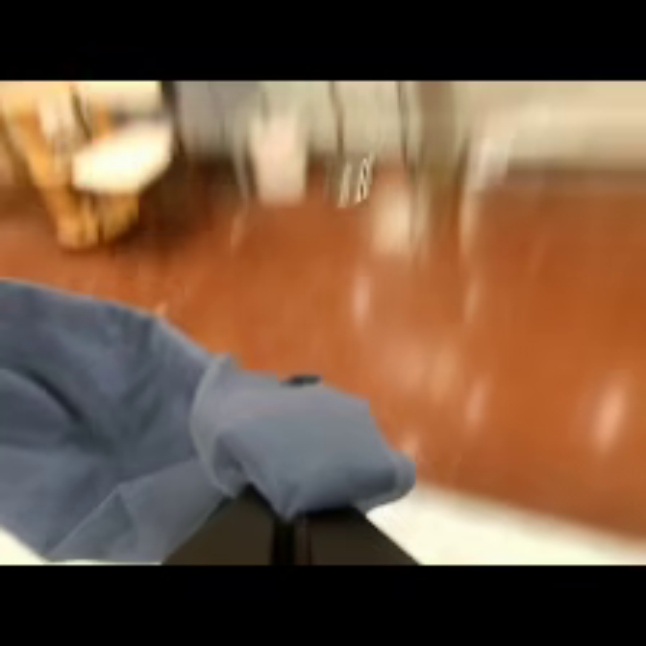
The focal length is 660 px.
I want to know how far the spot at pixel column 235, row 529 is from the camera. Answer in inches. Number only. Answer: 5.8
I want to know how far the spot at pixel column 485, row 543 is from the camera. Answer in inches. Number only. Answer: 30.7
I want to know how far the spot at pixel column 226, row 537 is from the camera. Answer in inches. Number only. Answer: 5.6
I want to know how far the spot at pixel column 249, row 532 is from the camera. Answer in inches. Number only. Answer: 5.8
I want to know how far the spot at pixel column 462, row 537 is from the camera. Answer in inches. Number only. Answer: 31.1
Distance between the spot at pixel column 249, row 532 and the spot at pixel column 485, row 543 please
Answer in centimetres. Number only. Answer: 70.3
